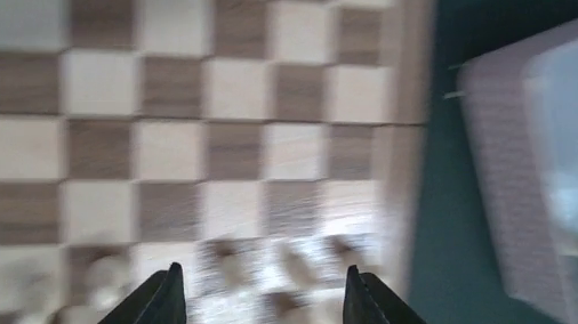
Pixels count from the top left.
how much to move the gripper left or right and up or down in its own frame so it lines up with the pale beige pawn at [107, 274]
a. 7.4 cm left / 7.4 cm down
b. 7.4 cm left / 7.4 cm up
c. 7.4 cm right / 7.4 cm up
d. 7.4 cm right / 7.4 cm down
a.
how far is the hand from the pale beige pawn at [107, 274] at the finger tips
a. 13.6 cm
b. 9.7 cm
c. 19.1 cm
a.
